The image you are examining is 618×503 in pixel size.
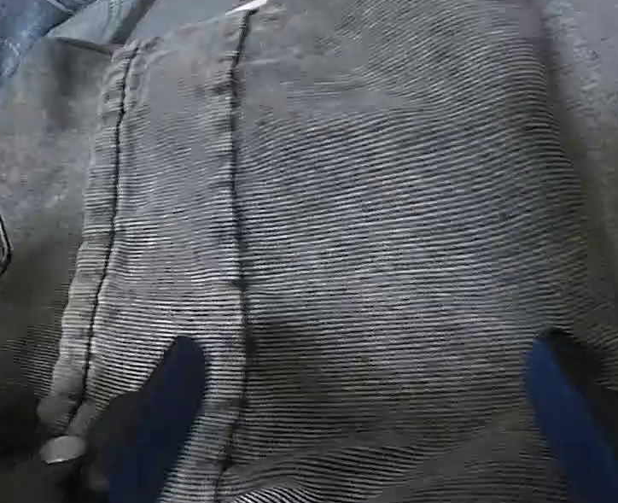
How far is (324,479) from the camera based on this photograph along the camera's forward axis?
118mm

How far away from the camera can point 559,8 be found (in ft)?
0.469

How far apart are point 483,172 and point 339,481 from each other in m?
0.083

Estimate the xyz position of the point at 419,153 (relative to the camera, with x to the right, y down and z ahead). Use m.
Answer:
(0.029, -0.025, 0.133)

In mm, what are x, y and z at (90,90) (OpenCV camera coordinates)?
(-115, -80, 246)

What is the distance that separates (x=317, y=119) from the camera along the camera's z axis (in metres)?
0.152

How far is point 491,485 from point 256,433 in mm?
61

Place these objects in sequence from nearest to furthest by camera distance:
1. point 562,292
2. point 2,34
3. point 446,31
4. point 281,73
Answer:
1. point 562,292
2. point 446,31
3. point 281,73
4. point 2,34

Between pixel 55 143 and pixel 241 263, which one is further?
pixel 55 143

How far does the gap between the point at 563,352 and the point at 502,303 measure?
0.075ft

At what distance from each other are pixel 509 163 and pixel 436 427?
0.067 meters

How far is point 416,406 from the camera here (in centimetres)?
12.0

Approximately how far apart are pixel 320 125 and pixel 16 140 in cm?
18.1

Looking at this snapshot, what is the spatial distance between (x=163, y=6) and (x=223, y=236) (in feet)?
0.665

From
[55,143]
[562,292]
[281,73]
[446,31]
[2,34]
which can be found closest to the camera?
[562,292]

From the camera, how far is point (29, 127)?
238mm

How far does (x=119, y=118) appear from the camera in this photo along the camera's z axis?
19.1cm

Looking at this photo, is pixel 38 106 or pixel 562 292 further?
pixel 38 106

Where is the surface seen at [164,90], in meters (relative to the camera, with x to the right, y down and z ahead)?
(-0.055, -0.058, 0.183)

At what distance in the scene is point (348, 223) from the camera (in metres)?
0.139

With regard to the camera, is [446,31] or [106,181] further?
[106,181]

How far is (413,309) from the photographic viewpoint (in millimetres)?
127

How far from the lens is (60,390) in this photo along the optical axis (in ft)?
0.547
